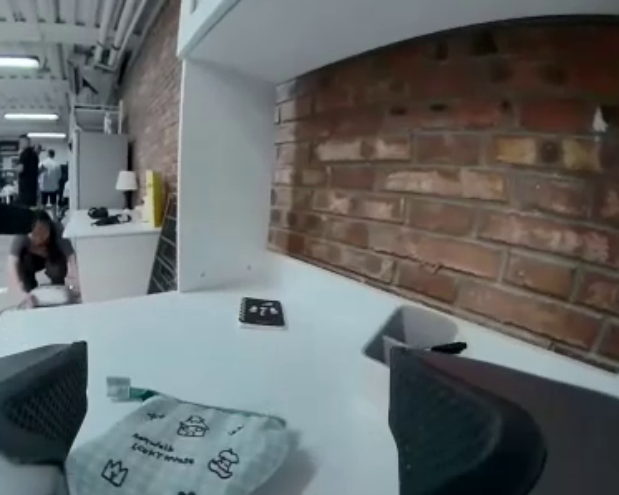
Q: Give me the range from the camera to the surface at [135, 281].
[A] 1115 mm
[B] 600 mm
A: A
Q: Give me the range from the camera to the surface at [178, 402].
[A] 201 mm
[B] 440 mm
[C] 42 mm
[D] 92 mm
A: A
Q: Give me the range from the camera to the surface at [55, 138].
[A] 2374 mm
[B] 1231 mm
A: A
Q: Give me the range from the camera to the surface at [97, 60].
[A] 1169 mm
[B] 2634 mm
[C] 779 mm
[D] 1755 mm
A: D
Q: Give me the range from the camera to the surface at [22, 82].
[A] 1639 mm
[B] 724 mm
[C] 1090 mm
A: A
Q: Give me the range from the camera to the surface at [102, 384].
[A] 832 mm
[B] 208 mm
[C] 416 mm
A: B
